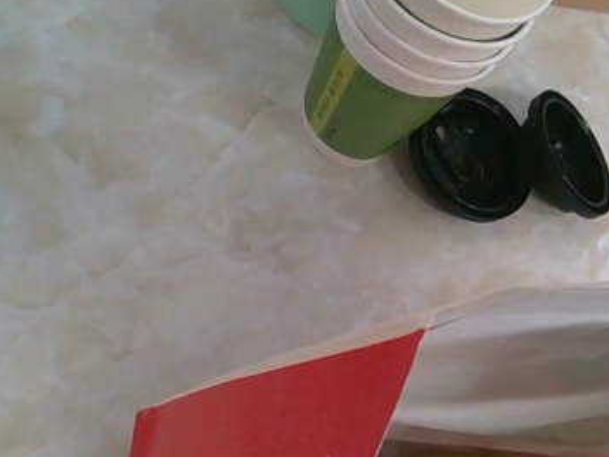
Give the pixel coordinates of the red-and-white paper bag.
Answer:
[251,449]

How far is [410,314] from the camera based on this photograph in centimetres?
39.8

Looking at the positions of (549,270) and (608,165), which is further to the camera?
(608,165)

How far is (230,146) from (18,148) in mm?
113

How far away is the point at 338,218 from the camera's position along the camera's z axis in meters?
0.409

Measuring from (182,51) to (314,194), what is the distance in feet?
0.381

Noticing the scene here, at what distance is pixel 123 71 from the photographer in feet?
1.327

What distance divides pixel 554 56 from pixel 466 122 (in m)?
0.124

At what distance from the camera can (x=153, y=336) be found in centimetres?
35.0

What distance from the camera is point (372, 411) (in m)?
0.106

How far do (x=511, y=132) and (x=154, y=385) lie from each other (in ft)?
0.901

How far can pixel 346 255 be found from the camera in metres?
0.401

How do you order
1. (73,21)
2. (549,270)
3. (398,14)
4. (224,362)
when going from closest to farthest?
(398,14) < (224,362) < (73,21) < (549,270)

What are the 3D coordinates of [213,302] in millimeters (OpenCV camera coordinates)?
(-48, 40, 366)

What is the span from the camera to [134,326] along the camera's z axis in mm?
349

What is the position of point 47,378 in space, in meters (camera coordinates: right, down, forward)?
(-0.123, 0.072, 0.327)

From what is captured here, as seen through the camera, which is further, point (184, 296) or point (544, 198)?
point (544, 198)

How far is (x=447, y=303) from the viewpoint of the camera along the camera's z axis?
408 mm
